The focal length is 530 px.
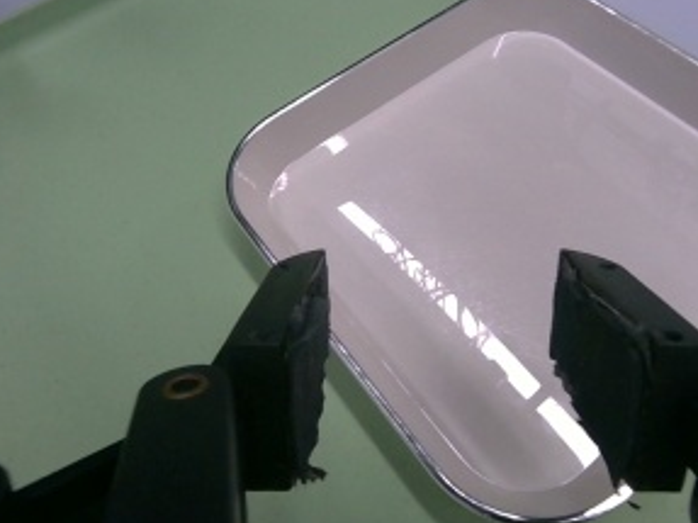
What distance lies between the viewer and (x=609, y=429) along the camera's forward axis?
76 mm

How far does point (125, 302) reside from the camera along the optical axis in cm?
17.9

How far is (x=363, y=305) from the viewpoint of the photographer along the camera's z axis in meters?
0.16

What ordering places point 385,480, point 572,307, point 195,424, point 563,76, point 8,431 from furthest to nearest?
1. point 563,76
2. point 8,431
3. point 385,480
4. point 572,307
5. point 195,424

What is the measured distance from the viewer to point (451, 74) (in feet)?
0.66

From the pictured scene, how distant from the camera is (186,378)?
7.1 centimetres

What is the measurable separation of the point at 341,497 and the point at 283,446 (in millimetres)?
75

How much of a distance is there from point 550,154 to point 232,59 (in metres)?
0.14

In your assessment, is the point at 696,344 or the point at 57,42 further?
the point at 57,42

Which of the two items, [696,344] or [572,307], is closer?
[696,344]

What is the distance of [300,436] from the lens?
7.6 cm

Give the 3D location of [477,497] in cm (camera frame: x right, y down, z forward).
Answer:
(3.3, 6.0, 13.2)

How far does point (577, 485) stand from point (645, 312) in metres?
0.08

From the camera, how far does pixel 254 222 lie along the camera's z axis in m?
0.18

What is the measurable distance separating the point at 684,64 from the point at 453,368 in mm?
129

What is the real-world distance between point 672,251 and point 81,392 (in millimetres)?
185

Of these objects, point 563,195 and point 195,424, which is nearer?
point 195,424

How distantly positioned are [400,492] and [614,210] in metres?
0.11

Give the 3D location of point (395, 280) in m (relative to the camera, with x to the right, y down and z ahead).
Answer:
(0.015, 0.006, 0.165)

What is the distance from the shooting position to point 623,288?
0.263 feet

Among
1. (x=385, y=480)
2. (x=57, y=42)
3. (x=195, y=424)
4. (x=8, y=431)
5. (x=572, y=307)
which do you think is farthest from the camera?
(x=57, y=42)

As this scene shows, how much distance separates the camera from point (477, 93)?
196 mm

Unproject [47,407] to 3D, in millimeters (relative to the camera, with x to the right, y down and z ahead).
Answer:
(-90, 44, 166)
